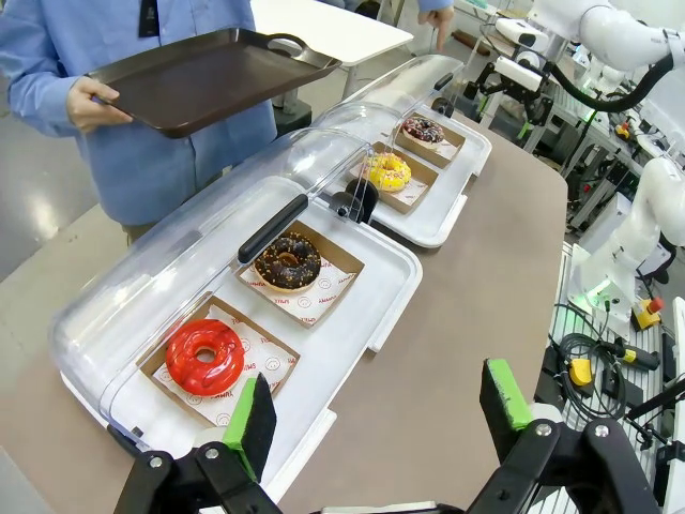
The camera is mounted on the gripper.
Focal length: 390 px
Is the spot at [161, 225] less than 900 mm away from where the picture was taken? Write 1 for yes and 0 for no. 1
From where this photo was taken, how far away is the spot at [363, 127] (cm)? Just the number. 49.8
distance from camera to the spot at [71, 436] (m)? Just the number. 0.340
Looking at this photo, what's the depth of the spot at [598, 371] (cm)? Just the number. 73.5
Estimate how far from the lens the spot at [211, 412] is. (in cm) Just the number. 39.8
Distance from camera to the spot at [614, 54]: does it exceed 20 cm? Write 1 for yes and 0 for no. 1
